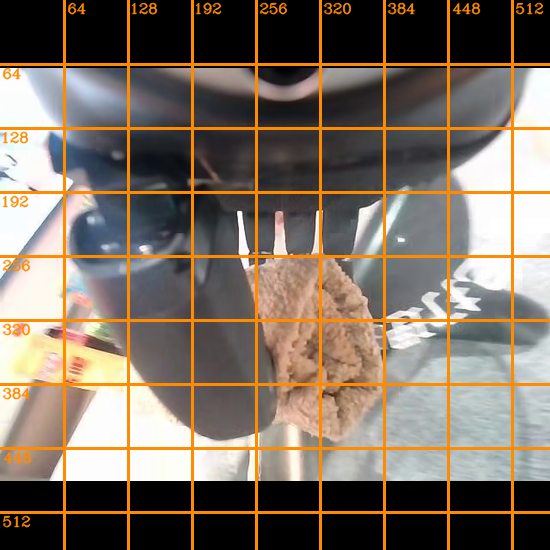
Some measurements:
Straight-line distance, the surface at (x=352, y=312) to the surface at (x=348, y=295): 0.007 m.
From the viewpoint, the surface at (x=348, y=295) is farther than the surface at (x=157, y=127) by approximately 0.057 m.
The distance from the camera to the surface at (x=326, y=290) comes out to 0.103 m.
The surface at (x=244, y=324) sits 0.075 m from the camera.
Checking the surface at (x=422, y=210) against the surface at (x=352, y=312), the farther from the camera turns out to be the surface at (x=422, y=210).
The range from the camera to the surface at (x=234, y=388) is 0.081 m.
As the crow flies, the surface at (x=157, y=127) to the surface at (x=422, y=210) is 0.192 m.
